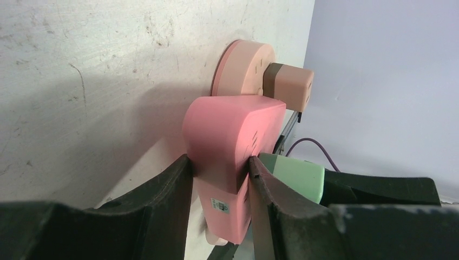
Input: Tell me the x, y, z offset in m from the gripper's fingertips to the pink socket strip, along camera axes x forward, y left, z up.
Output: [-0.038, -0.007, 0.015]
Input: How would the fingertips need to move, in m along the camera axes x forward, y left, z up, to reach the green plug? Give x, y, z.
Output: [0.005, -0.049, -0.011]
